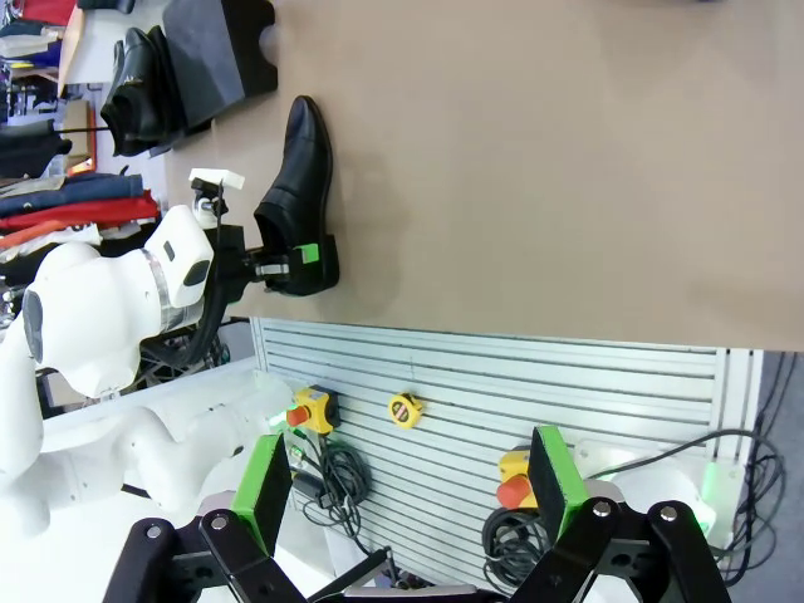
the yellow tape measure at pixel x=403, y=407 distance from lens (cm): 77.8
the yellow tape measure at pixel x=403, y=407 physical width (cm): 6.0
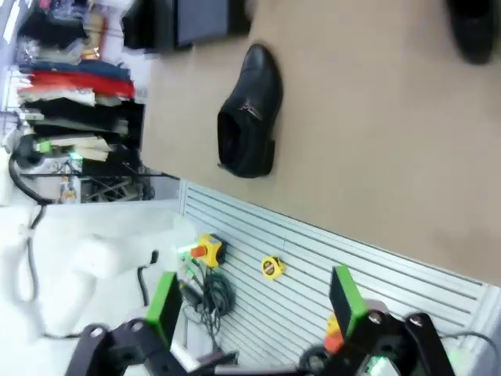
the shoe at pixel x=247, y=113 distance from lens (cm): 49.3
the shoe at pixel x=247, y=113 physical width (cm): 10.4
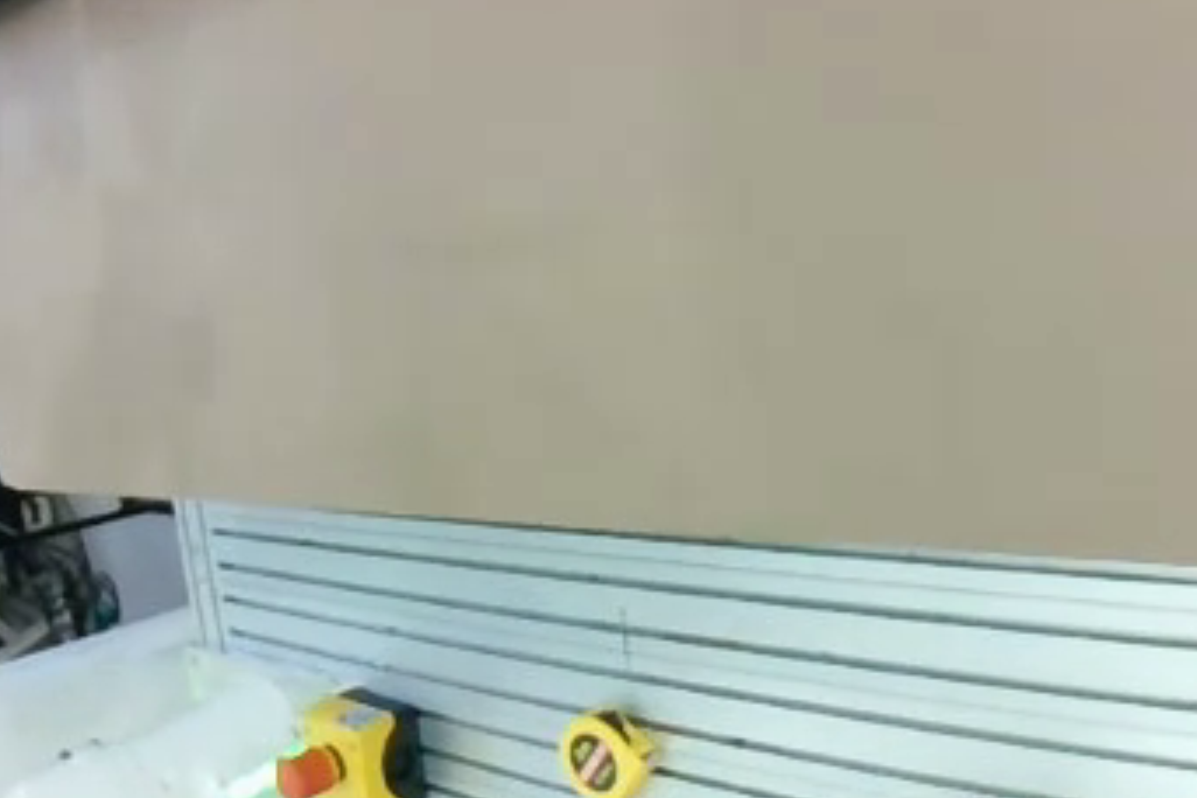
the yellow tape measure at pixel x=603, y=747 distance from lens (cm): 77.5
